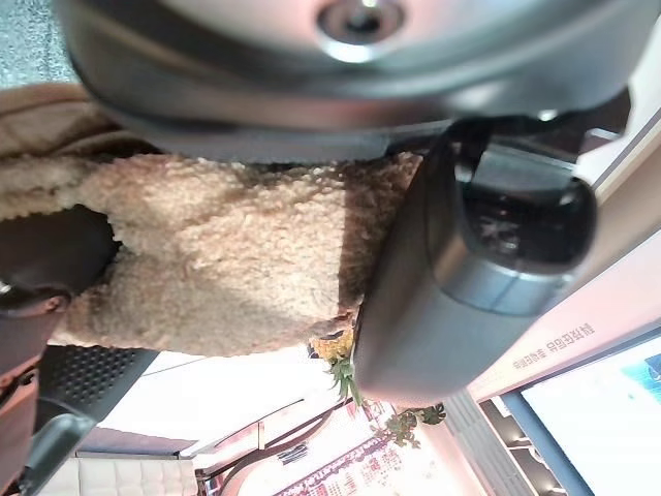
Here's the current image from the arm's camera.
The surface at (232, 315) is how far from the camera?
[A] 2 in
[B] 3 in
[B]
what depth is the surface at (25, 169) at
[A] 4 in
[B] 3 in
[B]
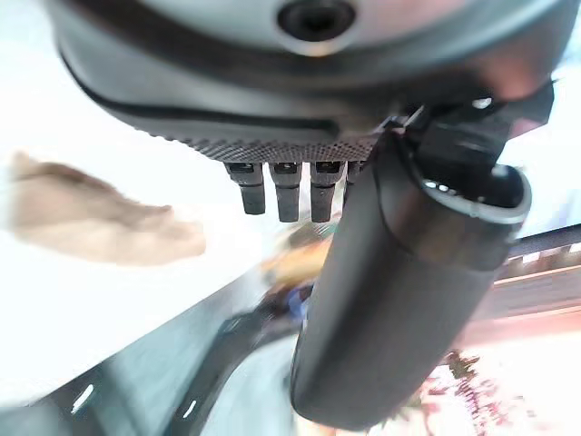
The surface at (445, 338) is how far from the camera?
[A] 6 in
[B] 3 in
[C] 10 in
[B]
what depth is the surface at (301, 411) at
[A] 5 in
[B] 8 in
[A]
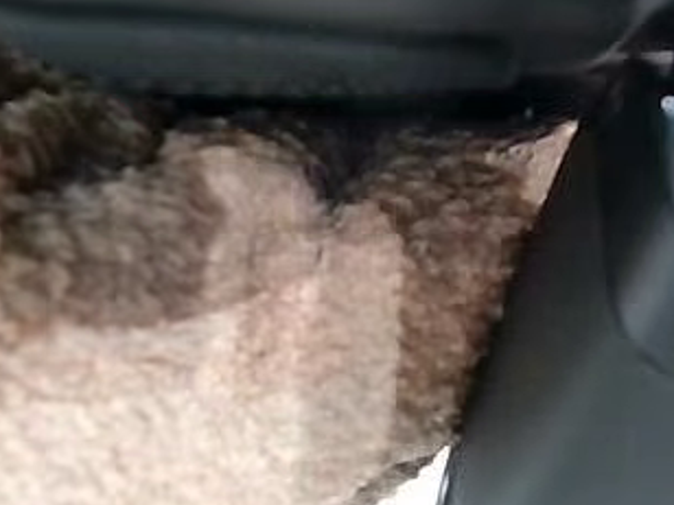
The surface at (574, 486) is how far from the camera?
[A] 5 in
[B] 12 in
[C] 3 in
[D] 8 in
[C]
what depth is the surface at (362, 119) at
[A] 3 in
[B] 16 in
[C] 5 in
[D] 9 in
[A]
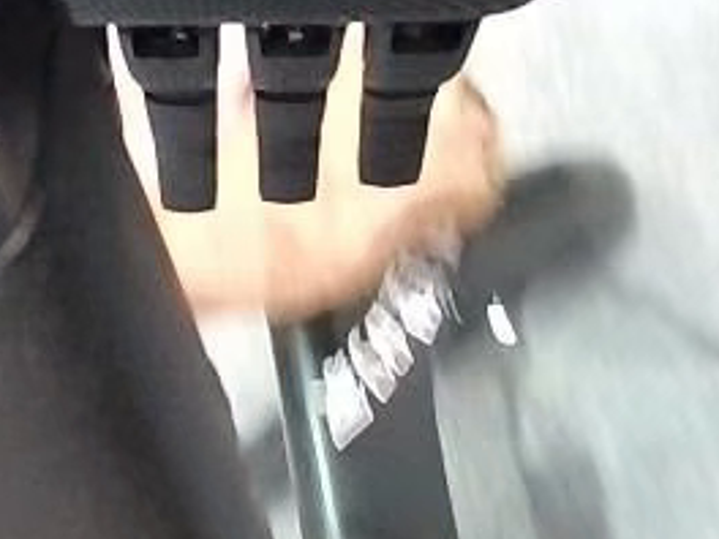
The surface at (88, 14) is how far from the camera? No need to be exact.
3 in
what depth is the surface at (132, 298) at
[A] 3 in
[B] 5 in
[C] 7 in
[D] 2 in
[A]
